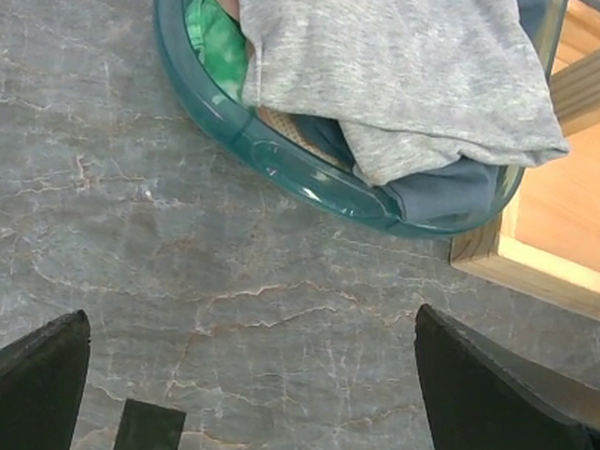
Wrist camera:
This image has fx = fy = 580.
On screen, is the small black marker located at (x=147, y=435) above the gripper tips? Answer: No
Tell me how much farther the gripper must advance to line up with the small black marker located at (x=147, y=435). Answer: 5.2 centimetres
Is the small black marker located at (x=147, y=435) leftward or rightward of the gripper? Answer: Left
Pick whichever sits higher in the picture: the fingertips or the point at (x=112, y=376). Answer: The fingertips
